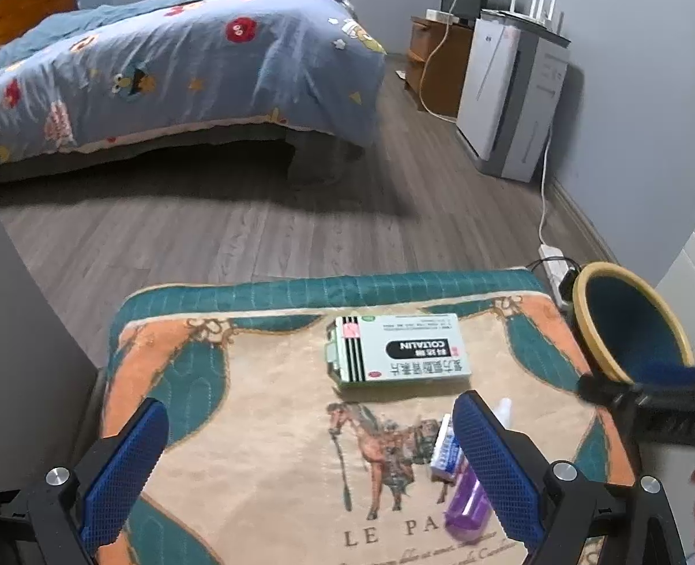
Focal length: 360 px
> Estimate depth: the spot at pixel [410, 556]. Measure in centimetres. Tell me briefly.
About 21.2 cm from the camera.
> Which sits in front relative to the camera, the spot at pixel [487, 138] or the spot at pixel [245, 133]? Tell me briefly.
The nearer one is the spot at pixel [245, 133].
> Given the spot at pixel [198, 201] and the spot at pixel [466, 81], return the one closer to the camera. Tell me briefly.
The spot at pixel [198, 201] is closest.
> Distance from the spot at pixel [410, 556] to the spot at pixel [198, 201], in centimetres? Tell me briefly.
roughly 91.9 cm
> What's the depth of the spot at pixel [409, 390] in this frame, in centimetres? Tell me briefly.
Somewhere near 31.8 cm.
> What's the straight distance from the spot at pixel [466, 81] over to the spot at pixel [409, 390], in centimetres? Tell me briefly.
Looks like 140.0 cm.
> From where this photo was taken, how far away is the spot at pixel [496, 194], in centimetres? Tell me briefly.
Its depth is about 110.7 cm.
